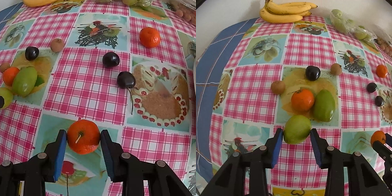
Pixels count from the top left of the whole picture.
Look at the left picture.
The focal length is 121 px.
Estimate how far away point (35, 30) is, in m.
0.251
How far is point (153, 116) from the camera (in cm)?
14.9
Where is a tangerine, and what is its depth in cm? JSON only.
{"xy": [83, 136], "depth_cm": 11.3}
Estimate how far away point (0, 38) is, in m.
0.282
